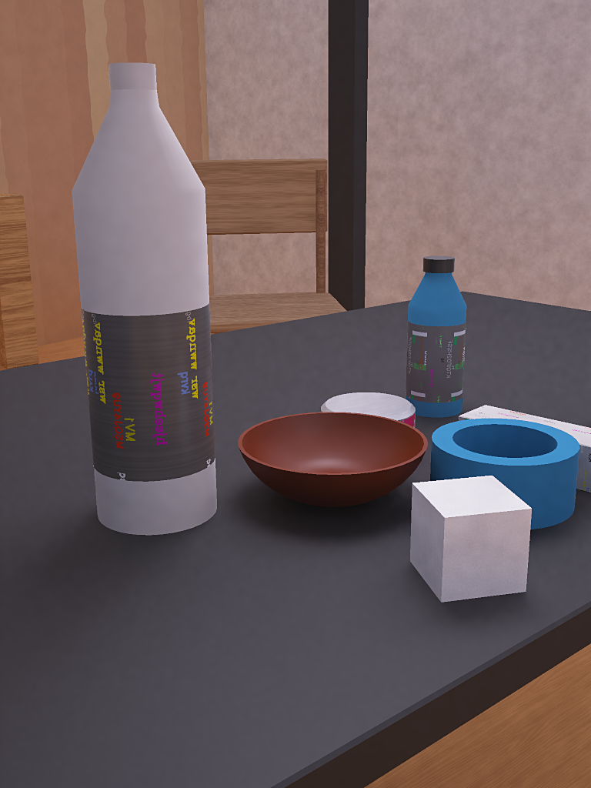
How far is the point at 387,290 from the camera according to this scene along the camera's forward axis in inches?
165.15

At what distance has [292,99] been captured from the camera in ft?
14.053

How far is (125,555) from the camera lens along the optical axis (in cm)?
57.5

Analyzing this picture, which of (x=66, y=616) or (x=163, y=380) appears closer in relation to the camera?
(x=66, y=616)

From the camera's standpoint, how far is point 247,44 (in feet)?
14.361

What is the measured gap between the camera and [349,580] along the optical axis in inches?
21.26

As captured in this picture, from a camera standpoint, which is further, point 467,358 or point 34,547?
point 467,358

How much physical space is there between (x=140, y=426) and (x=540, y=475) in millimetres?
275

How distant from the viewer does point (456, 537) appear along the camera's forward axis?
1.652 ft

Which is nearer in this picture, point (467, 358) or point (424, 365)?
point (424, 365)

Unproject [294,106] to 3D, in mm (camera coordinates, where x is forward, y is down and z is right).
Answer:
(4287, -1417, -6)

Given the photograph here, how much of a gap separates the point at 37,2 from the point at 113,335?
3.705 metres

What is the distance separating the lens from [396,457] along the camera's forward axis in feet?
2.282

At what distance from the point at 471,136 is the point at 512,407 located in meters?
3.129

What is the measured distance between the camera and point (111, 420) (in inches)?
23.15

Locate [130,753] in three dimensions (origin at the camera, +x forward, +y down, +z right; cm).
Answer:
(38.9, 16.1, -7.4)

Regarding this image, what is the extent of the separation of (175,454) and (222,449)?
0.181 m

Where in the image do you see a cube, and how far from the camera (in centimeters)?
[469, 538], 50.6 centimeters
